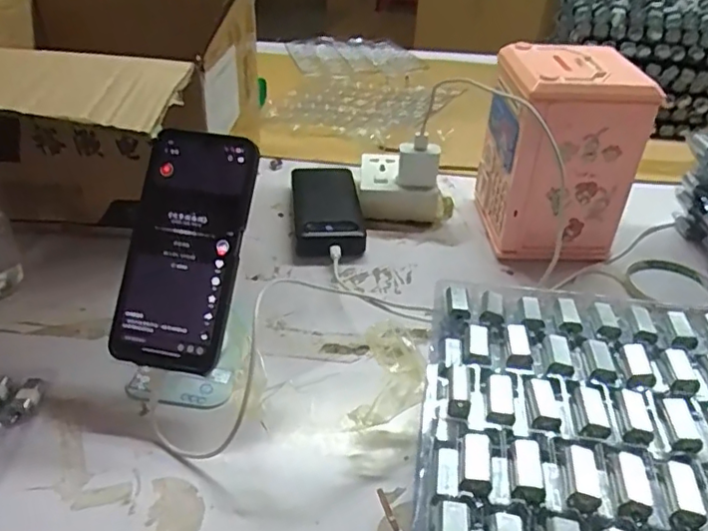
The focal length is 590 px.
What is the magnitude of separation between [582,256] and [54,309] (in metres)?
0.507

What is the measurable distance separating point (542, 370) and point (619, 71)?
341 millimetres

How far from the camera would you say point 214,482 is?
0.397 m

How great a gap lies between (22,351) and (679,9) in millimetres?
878

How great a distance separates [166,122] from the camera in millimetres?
451

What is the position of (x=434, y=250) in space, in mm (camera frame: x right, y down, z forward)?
(84, -16, 623)

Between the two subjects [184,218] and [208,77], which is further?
[208,77]

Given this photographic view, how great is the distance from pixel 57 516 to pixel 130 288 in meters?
0.155

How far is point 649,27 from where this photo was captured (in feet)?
2.629

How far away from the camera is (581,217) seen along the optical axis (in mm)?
583

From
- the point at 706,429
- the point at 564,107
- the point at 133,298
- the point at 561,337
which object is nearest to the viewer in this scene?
the point at 706,429

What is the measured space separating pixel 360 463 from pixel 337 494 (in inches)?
1.15

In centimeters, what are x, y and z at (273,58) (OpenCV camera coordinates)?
(-14.2, -36.5, 105.0)

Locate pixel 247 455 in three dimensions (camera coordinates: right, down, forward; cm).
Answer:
(-7.4, 13.3, 41.6)

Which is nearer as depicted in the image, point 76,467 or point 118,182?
point 76,467

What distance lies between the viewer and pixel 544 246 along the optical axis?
1.943 feet

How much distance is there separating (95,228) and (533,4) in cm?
152.6

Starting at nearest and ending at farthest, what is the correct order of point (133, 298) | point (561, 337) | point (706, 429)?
point (706, 429) → point (561, 337) → point (133, 298)

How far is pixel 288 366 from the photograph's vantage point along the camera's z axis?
48.7 centimetres

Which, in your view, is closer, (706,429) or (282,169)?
(706,429)

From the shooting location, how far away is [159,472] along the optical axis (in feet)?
1.314

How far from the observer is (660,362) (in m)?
0.353

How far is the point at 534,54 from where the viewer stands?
1.923ft
